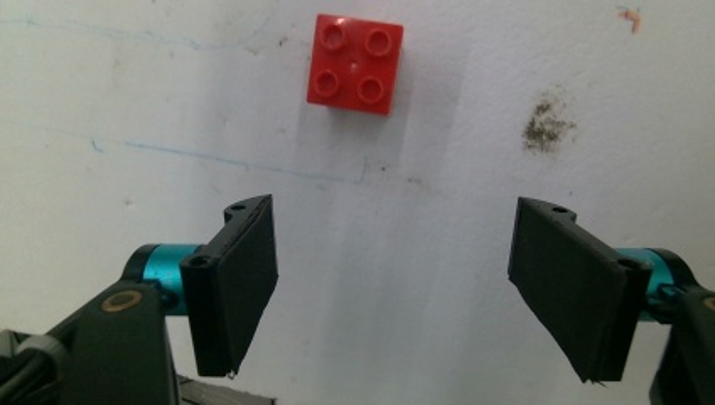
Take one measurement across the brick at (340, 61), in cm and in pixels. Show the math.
True size ≈ 3.1 cm
Edge pixels: (310, 57), (397, 70)
Size in pixels = √((397 − 310)² + (70 − 57)²) = 88 px
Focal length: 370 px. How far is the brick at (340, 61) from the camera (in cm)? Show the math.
Depth = focal length × true size / size in pixels = 370 × 3.1 / 88 = 13.0 cm
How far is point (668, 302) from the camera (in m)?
0.07
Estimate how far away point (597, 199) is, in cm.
17.0
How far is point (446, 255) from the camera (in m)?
0.18
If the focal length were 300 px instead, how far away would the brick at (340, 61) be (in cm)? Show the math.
Depth = focal length × true size / size in pixels = 300 × 3.1 / 88 = 10.6 cm
